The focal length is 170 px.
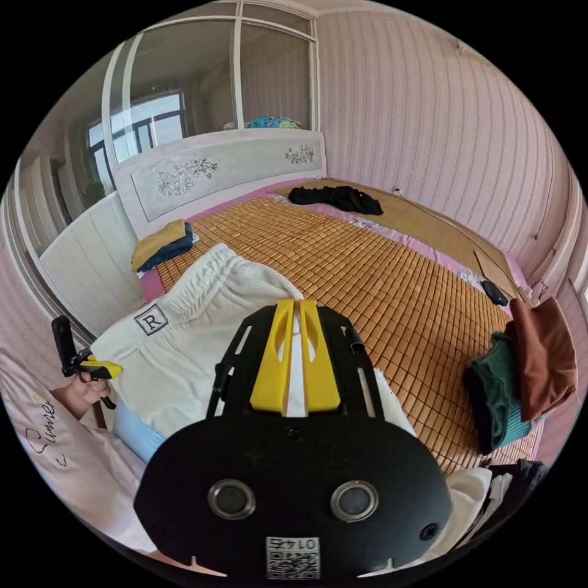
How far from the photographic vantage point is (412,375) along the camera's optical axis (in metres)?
0.294

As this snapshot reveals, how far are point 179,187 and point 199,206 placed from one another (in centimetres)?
19.1

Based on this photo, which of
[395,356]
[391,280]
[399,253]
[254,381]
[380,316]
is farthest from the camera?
[399,253]

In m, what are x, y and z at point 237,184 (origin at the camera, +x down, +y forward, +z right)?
(-0.816, 1.012, -0.409)

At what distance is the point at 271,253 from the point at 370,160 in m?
1.462

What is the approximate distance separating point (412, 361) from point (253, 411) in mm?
389

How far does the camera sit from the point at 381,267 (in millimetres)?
528

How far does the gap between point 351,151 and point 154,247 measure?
1751 mm

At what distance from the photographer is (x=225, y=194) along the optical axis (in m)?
0.996

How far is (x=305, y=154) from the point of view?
1.234 m

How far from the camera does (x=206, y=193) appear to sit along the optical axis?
89.7 centimetres

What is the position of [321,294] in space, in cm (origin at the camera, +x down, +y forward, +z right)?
(-1.6, 45.2, 6.9)

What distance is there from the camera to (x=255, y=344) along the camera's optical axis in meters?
0.082

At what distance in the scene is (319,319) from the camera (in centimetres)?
10.0

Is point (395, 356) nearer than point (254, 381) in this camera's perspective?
No

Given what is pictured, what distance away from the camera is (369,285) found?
474 millimetres

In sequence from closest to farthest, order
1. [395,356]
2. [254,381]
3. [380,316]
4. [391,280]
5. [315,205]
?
[254,381] → [395,356] → [380,316] → [391,280] → [315,205]

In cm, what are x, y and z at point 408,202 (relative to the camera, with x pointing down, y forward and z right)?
(-81.0, 110.3, 93.5)

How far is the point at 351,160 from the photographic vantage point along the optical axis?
1265 millimetres

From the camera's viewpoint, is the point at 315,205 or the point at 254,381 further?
the point at 315,205

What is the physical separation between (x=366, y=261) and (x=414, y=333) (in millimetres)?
294

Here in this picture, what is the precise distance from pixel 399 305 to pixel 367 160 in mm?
1541

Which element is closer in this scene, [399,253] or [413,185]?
[399,253]
